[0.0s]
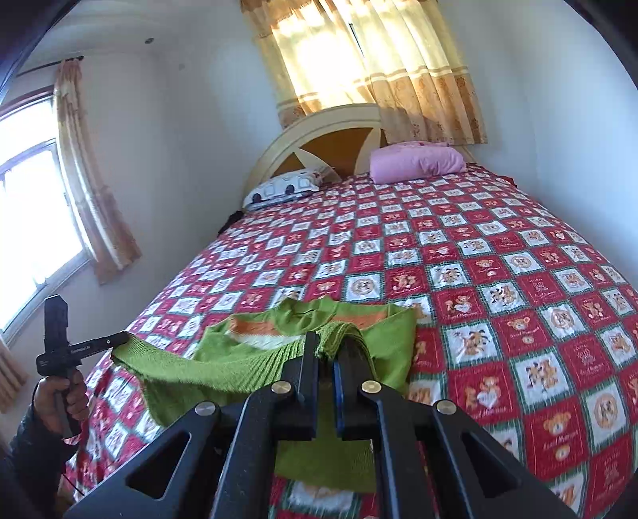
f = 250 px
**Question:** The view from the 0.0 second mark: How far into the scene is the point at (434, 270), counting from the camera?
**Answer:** It's about 49.2 centimetres away.

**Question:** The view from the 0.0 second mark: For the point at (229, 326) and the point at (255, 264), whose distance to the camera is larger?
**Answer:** That would be the point at (255, 264).

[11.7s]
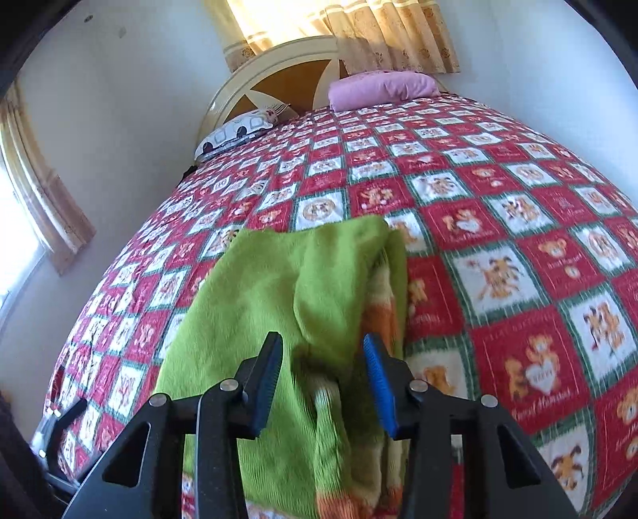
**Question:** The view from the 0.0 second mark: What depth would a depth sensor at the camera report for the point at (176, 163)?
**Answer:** Roughly 183.5 centimetres.

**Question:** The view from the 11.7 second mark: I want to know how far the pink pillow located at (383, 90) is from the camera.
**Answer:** I'd estimate 86.0 centimetres.

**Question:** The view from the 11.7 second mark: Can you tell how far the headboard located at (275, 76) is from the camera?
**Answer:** The headboard located at (275, 76) sits about 118.5 centimetres away.

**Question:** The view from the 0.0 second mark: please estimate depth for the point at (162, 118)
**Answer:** Close to 159.4 centimetres.

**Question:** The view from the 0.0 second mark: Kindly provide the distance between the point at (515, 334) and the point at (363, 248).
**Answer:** roughly 45.5 centimetres

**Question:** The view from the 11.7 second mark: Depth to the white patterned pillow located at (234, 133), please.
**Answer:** I'd estimate 118.7 centimetres.

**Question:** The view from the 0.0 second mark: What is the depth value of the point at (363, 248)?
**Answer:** I'd estimate 66.6 centimetres.

